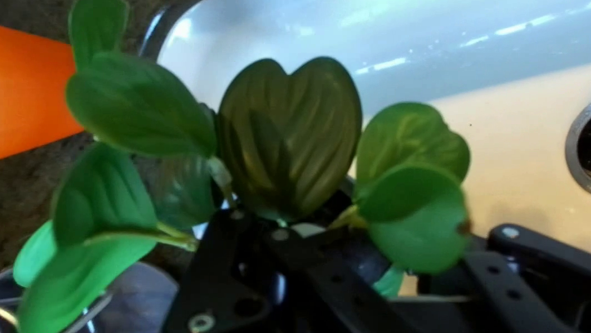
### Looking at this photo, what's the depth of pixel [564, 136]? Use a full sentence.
The estimated depth of pixel [564, 136] from the camera is 39.6 centimeters.

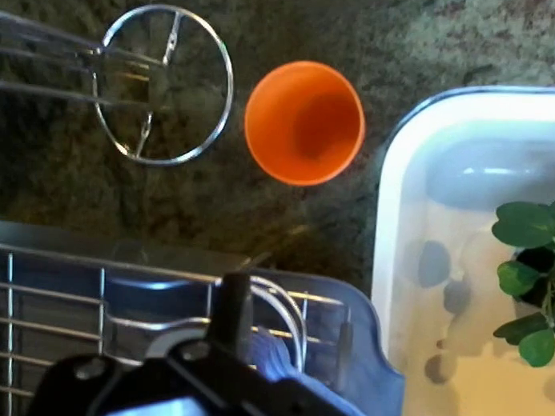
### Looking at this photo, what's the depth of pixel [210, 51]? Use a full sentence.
The estimated depth of pixel [210, 51] from the camera is 47.3 centimeters.

